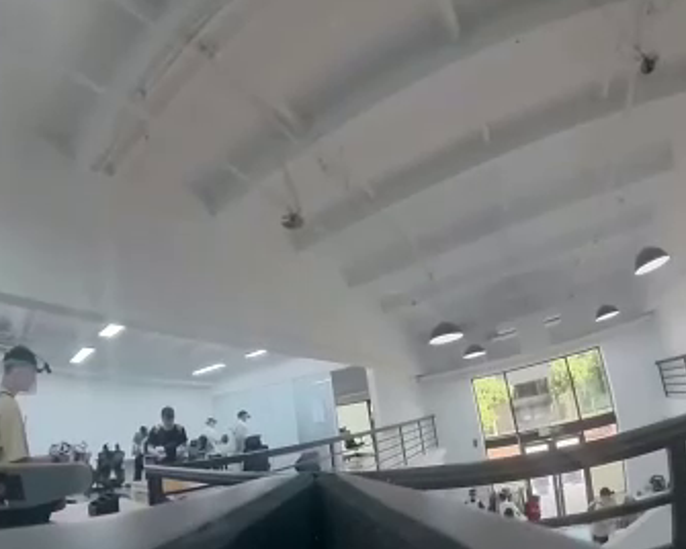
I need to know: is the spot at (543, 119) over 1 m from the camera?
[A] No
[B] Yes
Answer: B
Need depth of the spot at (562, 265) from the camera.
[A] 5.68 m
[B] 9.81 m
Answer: A
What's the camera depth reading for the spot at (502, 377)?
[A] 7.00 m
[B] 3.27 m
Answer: A
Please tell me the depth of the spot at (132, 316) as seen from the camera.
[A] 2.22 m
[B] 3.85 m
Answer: A
